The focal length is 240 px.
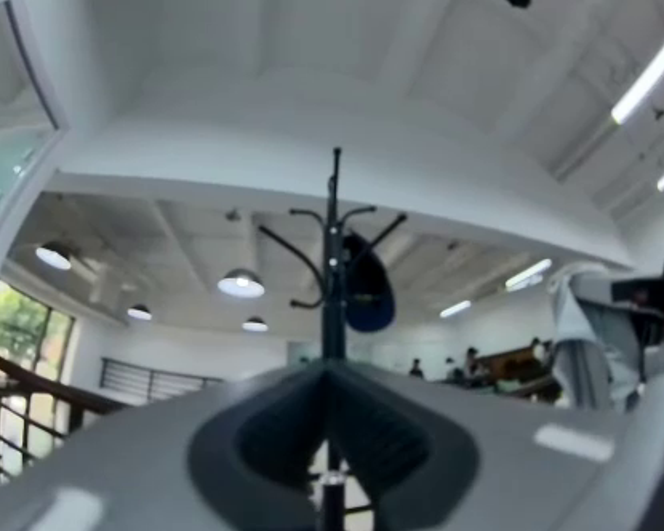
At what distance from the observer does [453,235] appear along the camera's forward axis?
1763 millimetres

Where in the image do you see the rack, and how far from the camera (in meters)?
[336, 242], 0.608 meters

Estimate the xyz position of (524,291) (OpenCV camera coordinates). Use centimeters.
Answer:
(466.7, 72.6, 506.1)

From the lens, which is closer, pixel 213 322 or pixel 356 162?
pixel 356 162

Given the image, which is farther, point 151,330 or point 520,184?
point 151,330

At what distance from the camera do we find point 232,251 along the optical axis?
15.405 feet

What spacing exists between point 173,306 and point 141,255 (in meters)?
1.88

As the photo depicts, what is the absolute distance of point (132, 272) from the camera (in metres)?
4.18

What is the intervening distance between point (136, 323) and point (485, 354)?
904.4 cm

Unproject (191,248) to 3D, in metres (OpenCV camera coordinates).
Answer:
(-2.870, -0.305, 4.468)

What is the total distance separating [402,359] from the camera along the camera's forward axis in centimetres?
666.7

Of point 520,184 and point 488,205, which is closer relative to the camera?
point 488,205

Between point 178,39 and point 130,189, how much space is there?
155.4 cm

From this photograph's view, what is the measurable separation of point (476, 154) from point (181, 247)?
15.839 ft

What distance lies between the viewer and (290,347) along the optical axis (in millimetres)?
6422

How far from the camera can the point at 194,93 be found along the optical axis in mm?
1540

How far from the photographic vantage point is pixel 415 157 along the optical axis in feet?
6.05

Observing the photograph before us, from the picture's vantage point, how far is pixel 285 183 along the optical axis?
135.0 cm
